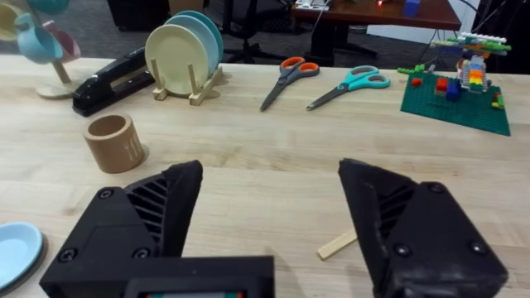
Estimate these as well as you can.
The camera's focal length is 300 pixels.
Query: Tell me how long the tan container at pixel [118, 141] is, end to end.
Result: I'd say 80 mm.
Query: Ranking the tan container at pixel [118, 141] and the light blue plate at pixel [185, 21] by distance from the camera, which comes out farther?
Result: It would be the light blue plate.
